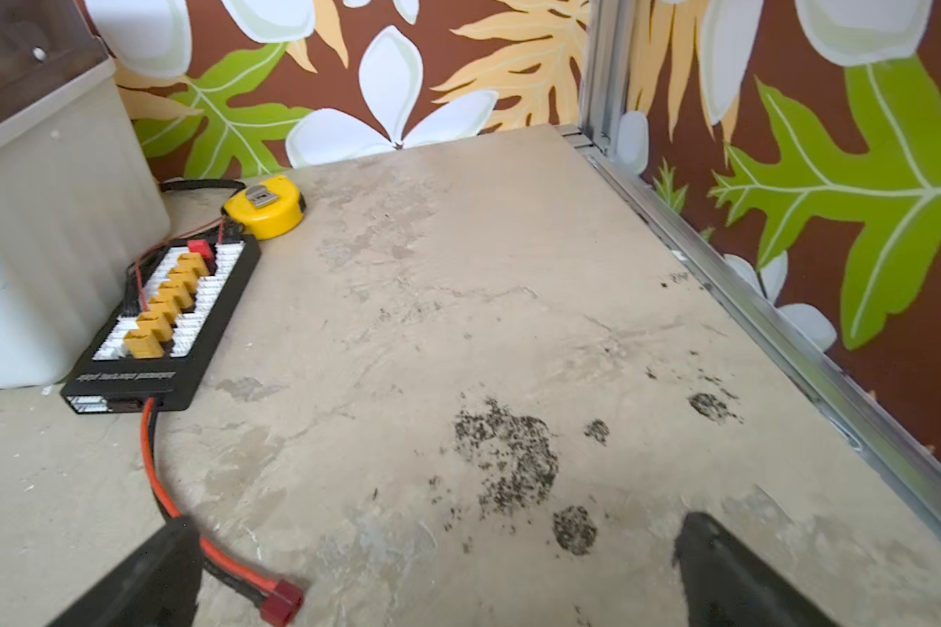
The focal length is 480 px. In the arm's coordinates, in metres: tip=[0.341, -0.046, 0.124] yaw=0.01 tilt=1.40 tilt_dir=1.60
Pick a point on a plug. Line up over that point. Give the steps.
Plug: pixel (282, 607)
Spot straight below the gripper: below the picture
Gap right in the picture ≈ -0.069 m
Gap up in the picture ≈ 0.030 m
Picture right, in the arm's axes = (cos(yaw), sin(yaw)) = (cos(0.01), sin(0.01)) = (1.000, 0.010)
Picture up, in the arm's axes = (-sin(yaw), cos(yaw)) = (-0.010, 1.000)
Move = gap right · picture right + gap up · picture up = -0.069 · (1.000, 0.010) + 0.030 · (-0.010, 1.000) = (-0.069, 0.029) m
Target = tip + move = (0.341, -0.046) + (-0.069, 0.029) = (0.272, -0.017) m
Distance to move = √((-0.069)² + 0.029²) = 0.075 m
Lined up before the move (within 0.02 m)? 0.075 ≥ 0.02, so no
